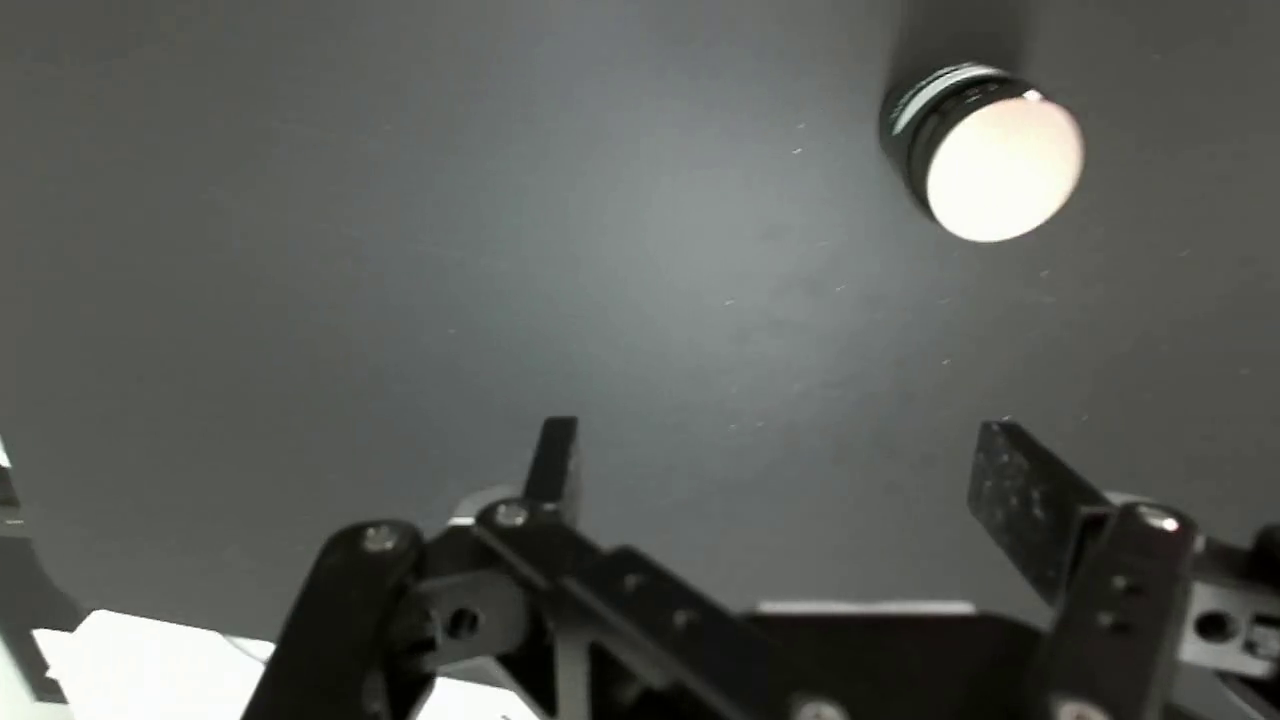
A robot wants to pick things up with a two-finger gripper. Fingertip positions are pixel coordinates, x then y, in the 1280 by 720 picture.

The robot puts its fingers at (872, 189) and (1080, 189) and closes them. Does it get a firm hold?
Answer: Yes

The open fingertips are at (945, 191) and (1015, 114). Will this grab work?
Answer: No

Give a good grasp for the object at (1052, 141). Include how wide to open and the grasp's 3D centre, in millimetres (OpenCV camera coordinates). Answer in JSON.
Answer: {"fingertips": [[911, 228], [1055, 70]], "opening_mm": 81, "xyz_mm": [144, -90, 314]}

